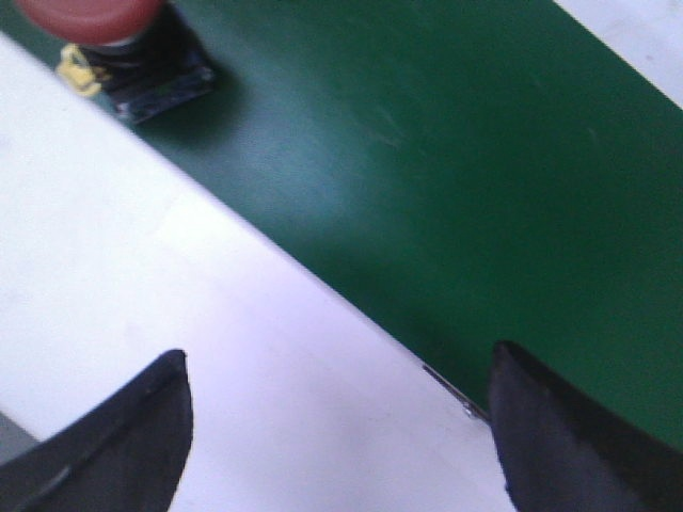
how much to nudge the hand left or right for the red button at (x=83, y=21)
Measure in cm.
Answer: Left 5.1 cm
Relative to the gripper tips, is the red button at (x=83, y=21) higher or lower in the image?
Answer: Higher
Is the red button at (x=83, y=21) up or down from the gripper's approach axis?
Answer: Up
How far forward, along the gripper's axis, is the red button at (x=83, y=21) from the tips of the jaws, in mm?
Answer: 10 mm
